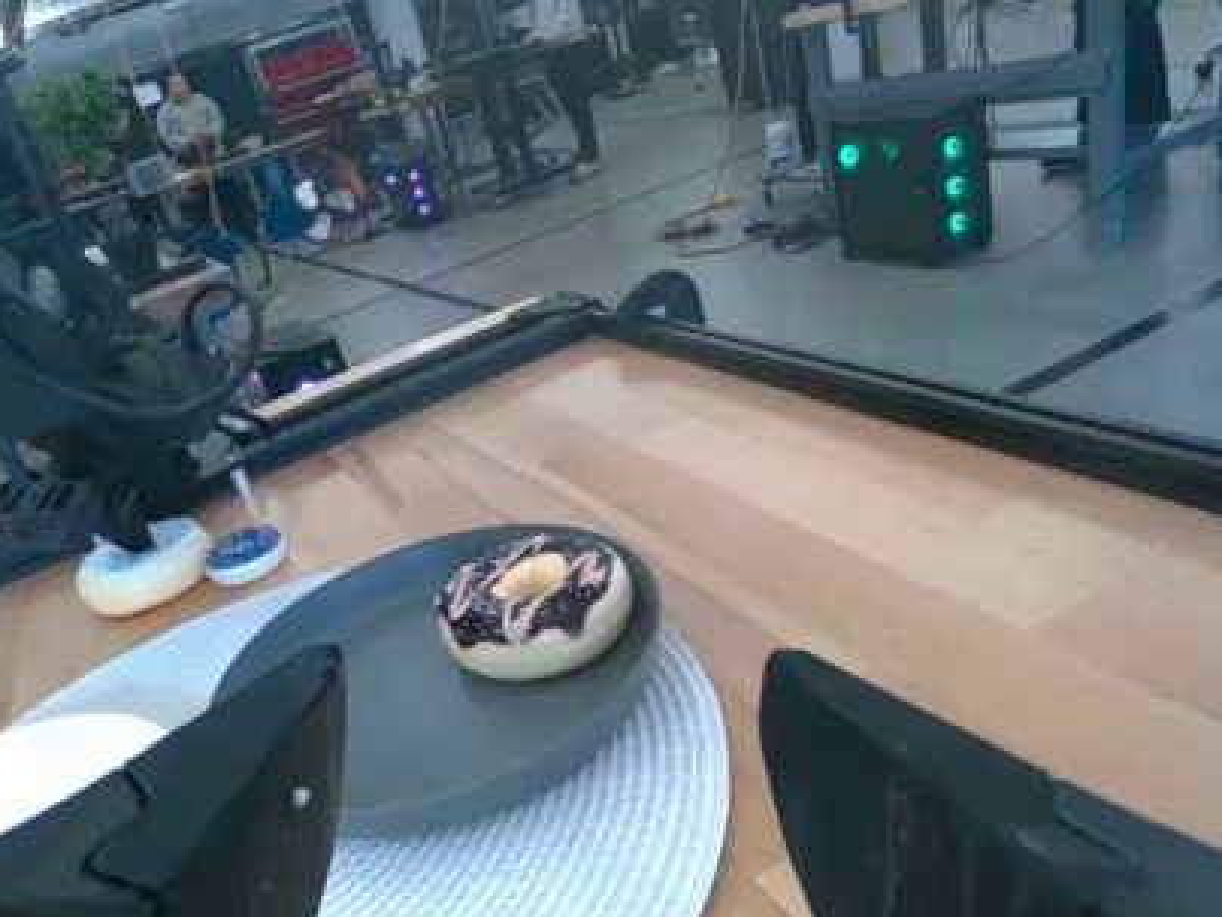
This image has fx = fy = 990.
[request] Does the white-iced donut near [536, 603] stretch wider than 20 cm?
A. Yes
B. No
[reply] B
